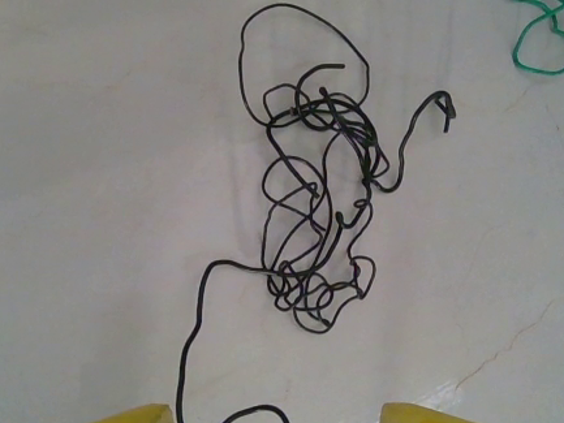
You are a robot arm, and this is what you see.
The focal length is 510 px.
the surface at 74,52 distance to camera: 28.1cm
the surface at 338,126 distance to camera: 31.8cm
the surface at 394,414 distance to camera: 8.3cm
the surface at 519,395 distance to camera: 31.8cm
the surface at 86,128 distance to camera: 27.5cm
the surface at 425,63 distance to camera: 34.6cm
